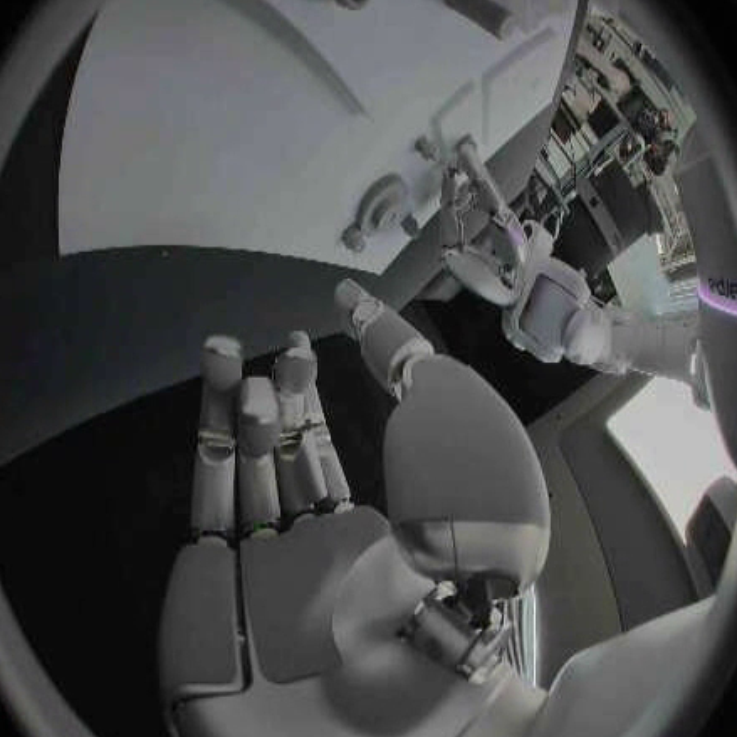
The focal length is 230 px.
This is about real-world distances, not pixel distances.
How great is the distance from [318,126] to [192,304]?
14.2 centimetres

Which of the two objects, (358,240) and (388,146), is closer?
(388,146)

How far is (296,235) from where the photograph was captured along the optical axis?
17.5 cm

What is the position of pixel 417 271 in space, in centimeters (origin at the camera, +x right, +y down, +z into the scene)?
(12.3, -19.6, 54.5)

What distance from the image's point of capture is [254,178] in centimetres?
10.7

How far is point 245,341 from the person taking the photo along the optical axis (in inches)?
10.03

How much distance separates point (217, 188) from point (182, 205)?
21 millimetres

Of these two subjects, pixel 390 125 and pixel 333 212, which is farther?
pixel 333 212

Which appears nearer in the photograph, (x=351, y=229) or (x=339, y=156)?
(x=339, y=156)

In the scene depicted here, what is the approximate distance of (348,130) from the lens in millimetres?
120

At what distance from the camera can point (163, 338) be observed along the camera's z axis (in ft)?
0.47

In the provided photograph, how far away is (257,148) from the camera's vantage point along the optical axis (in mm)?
93

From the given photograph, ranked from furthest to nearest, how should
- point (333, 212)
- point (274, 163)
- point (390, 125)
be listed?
point (333, 212) → point (390, 125) → point (274, 163)

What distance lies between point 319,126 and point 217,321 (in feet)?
0.54

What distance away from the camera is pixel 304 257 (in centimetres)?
20.9

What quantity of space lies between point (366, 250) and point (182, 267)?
0.22 metres

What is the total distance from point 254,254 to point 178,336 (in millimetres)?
92

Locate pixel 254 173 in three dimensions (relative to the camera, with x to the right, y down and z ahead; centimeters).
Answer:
(-6.5, -9.2, 10.4)

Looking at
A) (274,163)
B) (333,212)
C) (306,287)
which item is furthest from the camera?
(306,287)

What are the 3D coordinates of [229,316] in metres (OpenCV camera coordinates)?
(-0.137, -0.043, 0.196)

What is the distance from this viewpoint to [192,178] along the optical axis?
0.08 m

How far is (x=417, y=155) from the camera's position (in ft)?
0.60

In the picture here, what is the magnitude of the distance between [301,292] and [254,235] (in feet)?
0.41
